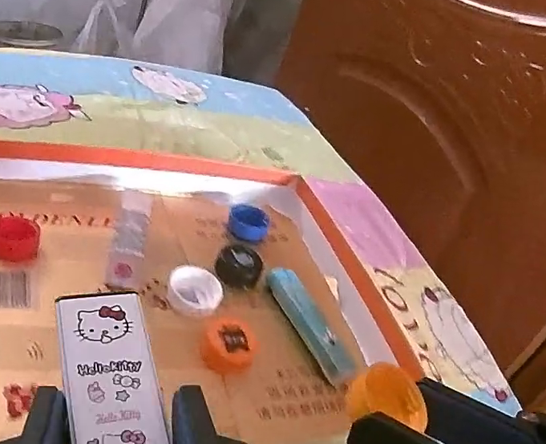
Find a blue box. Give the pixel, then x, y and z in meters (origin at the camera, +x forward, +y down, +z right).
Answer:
(311, 327), at (0.287, 0.060, 0.024)

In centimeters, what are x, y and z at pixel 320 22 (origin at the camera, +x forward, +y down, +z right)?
(102.1, -43.1, 12.6)

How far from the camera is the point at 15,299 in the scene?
226 millimetres

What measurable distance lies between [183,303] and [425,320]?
0.21m

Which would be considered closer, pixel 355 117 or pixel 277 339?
pixel 277 339

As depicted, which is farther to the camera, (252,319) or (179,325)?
(252,319)

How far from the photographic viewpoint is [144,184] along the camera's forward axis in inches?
13.85

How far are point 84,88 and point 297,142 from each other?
0.24 metres

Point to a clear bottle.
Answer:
[131,246]

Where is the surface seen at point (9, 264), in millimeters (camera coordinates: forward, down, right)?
(242, 22, -144)

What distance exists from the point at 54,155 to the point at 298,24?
0.91 m

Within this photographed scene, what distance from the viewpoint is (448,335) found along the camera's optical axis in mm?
373

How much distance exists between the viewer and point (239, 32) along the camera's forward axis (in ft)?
5.47

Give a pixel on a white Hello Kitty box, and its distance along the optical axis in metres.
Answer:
(119, 435), 0.105 metres

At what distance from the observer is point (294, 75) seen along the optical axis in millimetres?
1108

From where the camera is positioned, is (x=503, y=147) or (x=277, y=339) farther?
(x=503, y=147)

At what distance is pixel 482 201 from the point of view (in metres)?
0.68

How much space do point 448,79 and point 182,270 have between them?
2.068ft

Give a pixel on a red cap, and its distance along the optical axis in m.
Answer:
(14, 242), 0.240 m

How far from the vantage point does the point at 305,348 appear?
28.8cm

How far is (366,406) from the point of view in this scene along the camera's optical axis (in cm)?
14.8
